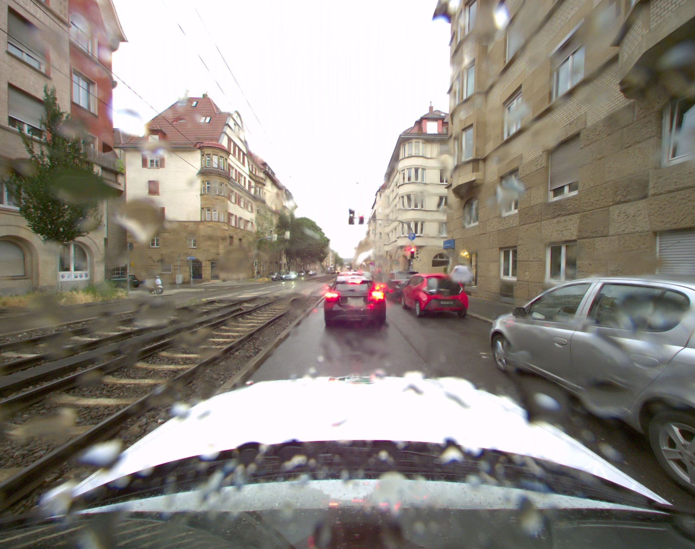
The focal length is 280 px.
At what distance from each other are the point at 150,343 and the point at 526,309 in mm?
7185

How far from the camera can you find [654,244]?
6283 millimetres

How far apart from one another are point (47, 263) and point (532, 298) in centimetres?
2174

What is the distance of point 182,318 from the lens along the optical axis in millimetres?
9008

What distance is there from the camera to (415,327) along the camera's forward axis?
918 cm

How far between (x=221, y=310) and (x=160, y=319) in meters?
2.25

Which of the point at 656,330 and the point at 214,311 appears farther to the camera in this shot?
the point at 214,311

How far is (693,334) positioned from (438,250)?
3359 cm

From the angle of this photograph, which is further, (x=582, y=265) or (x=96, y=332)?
(x=582, y=265)

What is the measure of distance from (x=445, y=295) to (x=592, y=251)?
410cm

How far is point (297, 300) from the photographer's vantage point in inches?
635

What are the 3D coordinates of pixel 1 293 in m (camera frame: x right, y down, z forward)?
(-11.56, 0.63, 9.28)

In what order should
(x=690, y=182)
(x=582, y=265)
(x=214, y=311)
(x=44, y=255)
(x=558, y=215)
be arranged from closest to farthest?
(x=690, y=182) → (x=582, y=265) → (x=558, y=215) → (x=214, y=311) → (x=44, y=255)

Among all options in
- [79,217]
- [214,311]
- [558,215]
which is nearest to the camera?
[558,215]

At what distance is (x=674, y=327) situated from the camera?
2050 millimetres

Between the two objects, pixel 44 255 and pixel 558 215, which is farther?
pixel 44 255

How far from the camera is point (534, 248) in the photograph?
33.4 ft

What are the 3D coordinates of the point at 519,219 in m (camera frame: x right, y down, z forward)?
(6.82, -2.14, 11.01)

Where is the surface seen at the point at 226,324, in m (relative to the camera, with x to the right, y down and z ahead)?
(-3.76, 1.51, 8.67)

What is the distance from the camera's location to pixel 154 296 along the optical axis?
53.8 feet

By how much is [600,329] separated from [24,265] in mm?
22233

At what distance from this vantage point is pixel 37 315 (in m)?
10.6

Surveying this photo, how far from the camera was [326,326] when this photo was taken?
7743 millimetres
